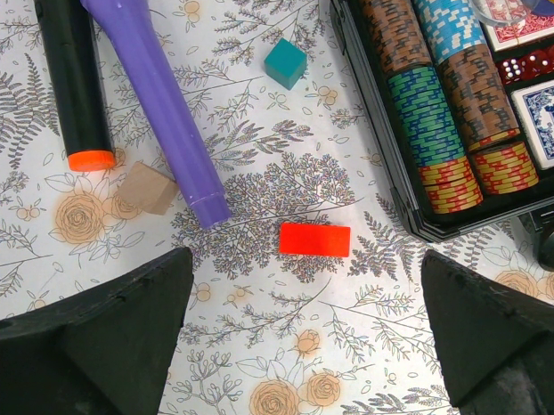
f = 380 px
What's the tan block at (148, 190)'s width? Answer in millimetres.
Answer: 36 millimetres, roughly.
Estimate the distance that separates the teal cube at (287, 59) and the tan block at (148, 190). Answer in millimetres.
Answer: Best guess: 147 millimetres.
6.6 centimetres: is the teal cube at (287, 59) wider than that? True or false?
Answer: False
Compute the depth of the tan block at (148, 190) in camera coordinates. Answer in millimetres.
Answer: Close to 286 millimetres.
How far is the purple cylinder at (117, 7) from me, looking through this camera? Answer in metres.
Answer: Its depth is about 0.29 metres.
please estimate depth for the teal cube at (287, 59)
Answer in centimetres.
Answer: About 30 centimetres.
